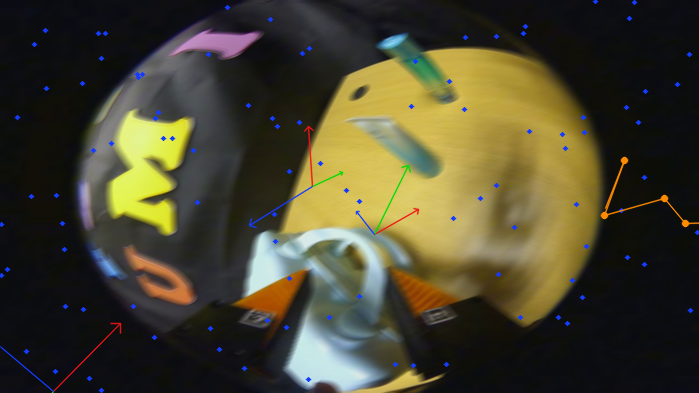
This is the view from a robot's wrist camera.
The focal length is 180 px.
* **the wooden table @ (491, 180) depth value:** 6.0 in.
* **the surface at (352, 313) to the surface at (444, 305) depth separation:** 1.4 in.
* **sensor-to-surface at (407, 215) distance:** 9.2 in.
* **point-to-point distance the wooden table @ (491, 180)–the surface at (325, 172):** 13.5 in.
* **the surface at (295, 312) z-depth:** 3.3 in.
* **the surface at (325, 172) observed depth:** 16.0 in.
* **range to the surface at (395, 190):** 10.3 in.
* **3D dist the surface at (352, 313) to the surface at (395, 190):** 8.0 in.
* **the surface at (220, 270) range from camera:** 16.3 in.
